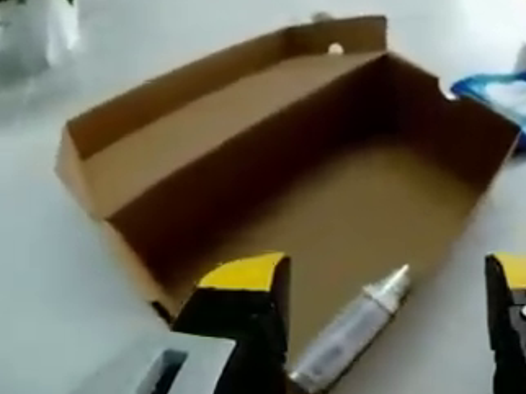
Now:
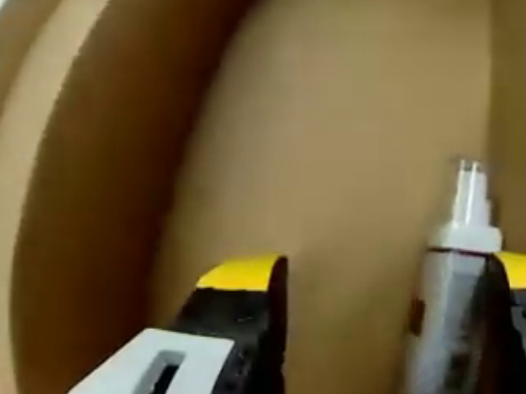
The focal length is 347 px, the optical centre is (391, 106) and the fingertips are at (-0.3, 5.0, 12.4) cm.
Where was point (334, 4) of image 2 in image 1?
[376, 168]
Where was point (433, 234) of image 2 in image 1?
[368, 292]
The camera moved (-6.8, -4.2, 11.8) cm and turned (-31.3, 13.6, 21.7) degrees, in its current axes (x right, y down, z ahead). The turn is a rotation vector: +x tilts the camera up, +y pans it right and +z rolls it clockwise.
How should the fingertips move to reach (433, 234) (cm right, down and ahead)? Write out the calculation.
Same point in image 1: (368, 292)
Lens distortion: too large to triangulate
Depth by eye ≈ 13.4 cm
Right of the camera ≈ 1.7 cm
Down from the camera ≈ 5.2 cm
From the fingertips = (right, down, depth) - fingertips = (1.7, 5.2, 13.4) - (-0.3, 5.0, 12.4) = (2.0, 0.2, 1.0) cm
Would closing now pinch that exact spot? maybe
